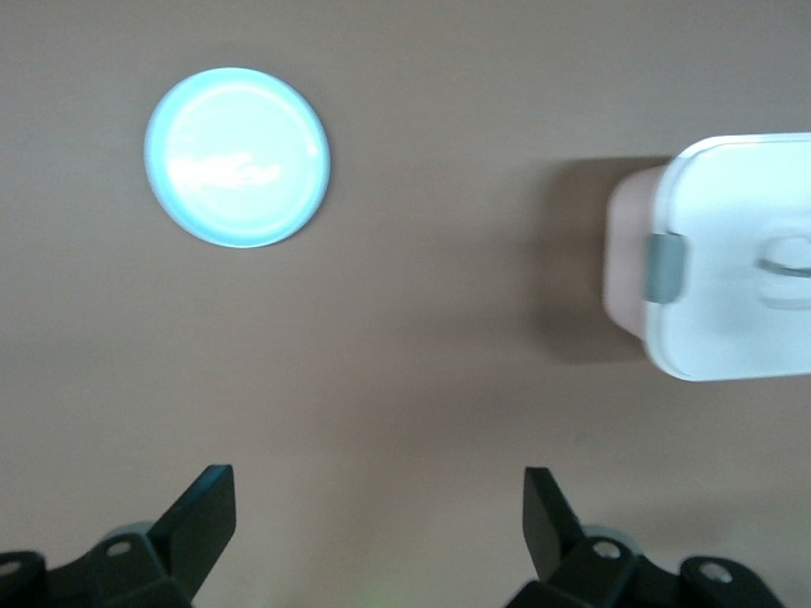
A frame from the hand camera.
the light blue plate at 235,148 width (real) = 19cm
